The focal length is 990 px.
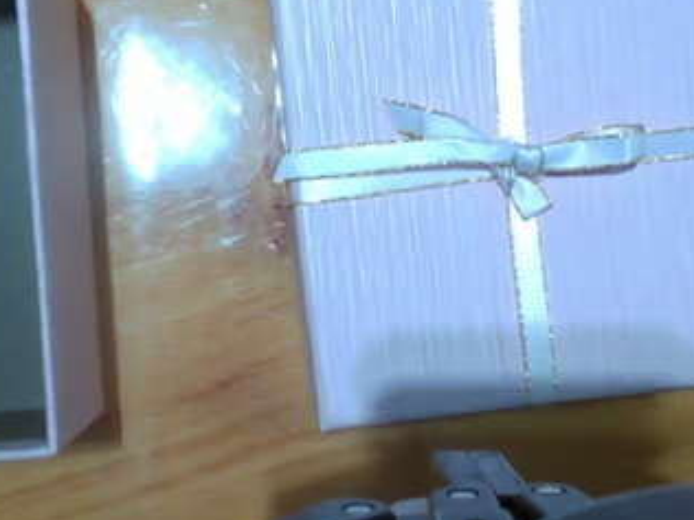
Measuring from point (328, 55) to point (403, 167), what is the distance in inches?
1.67

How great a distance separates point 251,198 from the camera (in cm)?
34.3

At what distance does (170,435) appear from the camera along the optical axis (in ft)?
1.124

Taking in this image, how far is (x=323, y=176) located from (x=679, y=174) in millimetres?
112

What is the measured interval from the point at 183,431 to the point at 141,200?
8.1 cm

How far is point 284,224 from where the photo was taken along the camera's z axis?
0.344 metres

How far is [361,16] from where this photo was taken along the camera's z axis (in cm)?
31.2

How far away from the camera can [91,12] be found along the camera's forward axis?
33.8 centimetres

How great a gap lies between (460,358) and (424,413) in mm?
21

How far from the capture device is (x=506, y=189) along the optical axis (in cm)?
31.5

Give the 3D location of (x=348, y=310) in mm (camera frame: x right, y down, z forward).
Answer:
(0, 16, 314)

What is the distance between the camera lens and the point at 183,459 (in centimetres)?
34.3

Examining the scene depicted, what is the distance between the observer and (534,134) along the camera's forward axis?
316 millimetres

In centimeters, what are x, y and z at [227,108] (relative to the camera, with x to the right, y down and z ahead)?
(-4.2, -5.3, 34.2)

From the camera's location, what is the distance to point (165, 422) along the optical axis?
1.123 ft

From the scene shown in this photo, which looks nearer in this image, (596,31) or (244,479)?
(596,31)

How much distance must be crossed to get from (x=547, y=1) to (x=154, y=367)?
0.584ft

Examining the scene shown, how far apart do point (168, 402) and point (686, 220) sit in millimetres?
181

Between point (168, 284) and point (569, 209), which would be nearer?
point (569, 209)

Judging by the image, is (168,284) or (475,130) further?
(168,284)

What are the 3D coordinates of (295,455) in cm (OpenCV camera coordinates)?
(-1.8, 6.8, 34.6)
